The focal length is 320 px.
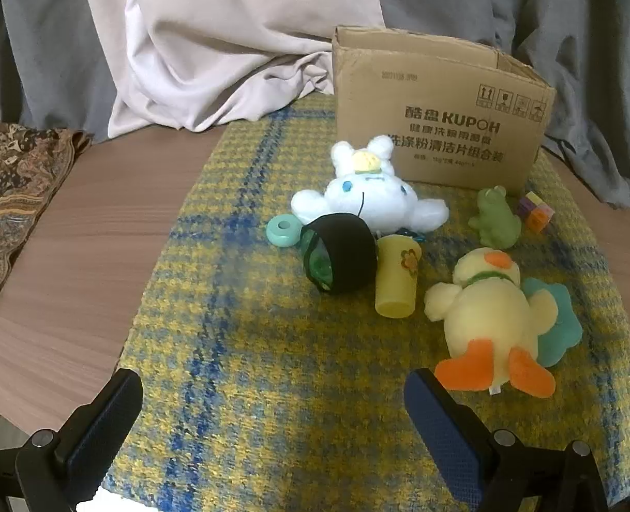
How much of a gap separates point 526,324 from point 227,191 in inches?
12.70

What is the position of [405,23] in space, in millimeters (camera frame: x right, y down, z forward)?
(168, -400, 426)

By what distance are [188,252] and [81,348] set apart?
144 millimetres

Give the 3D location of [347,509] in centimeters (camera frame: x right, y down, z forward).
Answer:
(2.6, 15.8, 15.5)

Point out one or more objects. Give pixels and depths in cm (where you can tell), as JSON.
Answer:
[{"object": "yellow cup", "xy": [399, 276], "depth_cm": 23.3}, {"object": "round wooden table", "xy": [80, 251], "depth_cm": 31.6}, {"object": "teal ring", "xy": [282, 232]}, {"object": "green frog", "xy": [494, 217], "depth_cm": 27.8}, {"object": "yellow-and-blue plaid cloth", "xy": [277, 344], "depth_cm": 23.3}, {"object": "open cardboard box", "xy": [437, 116], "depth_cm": 27.9}]

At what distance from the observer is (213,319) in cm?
24.8

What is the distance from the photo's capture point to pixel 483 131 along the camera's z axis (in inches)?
11.04

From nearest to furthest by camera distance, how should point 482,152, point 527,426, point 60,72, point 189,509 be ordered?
point 189,509, point 527,426, point 482,152, point 60,72

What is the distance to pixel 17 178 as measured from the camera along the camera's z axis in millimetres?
406

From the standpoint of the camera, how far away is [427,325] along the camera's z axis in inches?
9.37

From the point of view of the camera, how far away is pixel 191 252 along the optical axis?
29.6cm

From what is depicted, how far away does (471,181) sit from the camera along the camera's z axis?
33.4cm

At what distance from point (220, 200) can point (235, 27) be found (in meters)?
0.28

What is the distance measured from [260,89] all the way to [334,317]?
392mm

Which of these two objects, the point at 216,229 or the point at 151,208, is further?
the point at 151,208

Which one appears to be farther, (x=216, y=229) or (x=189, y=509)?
(x=216, y=229)

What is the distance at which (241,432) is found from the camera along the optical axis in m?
0.19

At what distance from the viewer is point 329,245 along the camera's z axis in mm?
221
